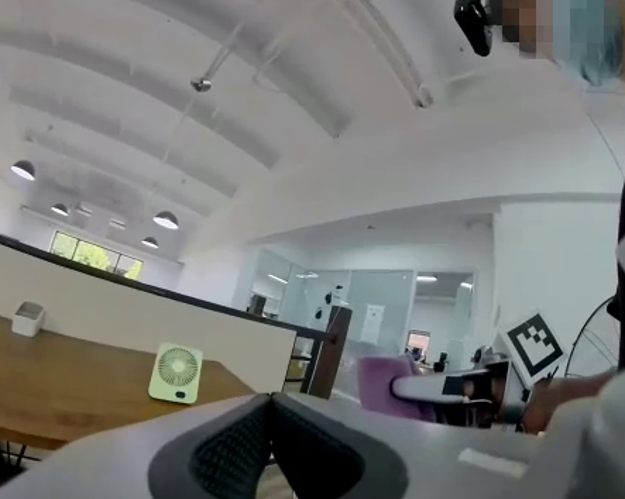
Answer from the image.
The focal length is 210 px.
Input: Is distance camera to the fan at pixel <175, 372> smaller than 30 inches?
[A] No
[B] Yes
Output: [B]
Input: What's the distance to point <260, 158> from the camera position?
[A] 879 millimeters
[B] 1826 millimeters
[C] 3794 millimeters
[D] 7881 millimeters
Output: [C]
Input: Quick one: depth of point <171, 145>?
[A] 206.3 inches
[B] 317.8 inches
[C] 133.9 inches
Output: [C]
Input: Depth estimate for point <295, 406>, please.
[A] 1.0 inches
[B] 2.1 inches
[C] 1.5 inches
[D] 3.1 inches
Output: [D]
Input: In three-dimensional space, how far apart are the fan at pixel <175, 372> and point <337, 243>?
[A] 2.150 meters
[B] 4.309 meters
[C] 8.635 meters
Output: [B]
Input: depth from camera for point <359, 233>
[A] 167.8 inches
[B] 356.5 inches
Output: [A]
